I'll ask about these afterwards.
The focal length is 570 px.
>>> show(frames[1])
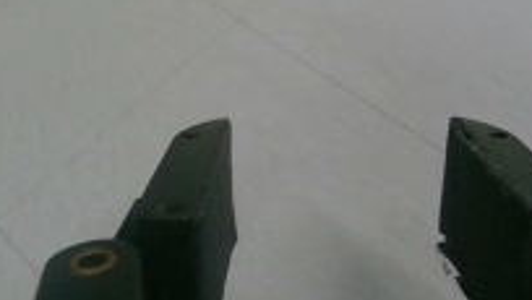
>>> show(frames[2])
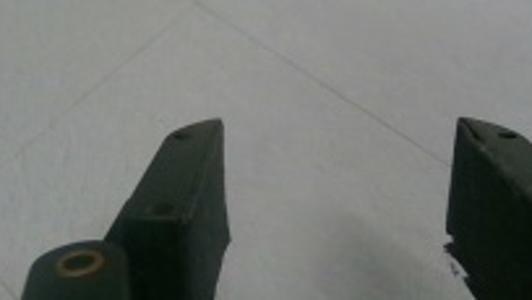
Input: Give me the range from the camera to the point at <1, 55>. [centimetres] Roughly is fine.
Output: roughly 17cm
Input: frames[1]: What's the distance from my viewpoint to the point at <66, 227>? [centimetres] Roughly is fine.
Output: roughly 15cm
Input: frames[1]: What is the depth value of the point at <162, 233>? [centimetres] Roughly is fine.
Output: roughly 7cm
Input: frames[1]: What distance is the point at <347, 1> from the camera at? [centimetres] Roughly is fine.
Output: roughly 18cm
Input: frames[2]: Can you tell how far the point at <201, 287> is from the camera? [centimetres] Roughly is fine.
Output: roughly 8cm
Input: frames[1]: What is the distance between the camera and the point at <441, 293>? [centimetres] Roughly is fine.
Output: roughly 13cm
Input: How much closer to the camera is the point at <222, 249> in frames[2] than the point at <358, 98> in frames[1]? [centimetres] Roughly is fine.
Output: 6cm
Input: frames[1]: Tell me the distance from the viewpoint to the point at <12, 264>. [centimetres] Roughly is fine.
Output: roughly 15cm
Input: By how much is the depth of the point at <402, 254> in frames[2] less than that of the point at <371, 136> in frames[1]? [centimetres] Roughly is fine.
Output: 2cm
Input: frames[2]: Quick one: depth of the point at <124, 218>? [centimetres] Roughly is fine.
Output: roughly 7cm
